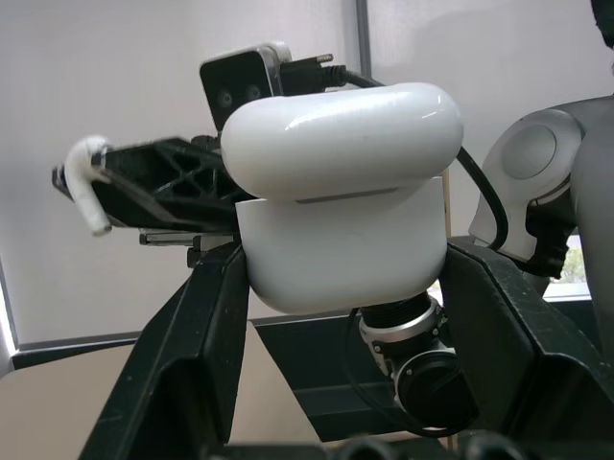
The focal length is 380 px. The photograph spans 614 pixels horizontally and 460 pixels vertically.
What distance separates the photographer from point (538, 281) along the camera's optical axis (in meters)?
0.281

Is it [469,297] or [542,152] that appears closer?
[469,297]

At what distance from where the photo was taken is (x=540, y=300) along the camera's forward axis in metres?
0.068

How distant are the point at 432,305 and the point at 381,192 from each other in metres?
0.234

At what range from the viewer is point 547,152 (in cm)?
25.3

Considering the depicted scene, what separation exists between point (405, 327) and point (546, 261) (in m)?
0.113

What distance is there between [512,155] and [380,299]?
23.5cm

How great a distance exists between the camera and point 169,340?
63 millimetres

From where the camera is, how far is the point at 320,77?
0.177 m

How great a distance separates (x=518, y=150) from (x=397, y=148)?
241 millimetres

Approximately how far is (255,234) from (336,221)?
0.019 meters

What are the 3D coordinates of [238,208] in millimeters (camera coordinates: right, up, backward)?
(-17, 6, -90)

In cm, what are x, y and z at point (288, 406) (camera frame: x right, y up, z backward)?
(-2.3, -20.1, -43.4)

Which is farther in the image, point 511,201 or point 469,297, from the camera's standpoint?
point 511,201

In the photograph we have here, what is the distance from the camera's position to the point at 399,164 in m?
0.077

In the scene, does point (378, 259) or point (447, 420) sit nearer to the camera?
point (378, 259)

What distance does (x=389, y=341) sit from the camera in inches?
11.49

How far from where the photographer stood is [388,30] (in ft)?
3.262

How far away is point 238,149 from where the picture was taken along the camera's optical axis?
0.075 m

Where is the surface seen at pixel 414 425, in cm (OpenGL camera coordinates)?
(8.8, -15.8, -30.8)
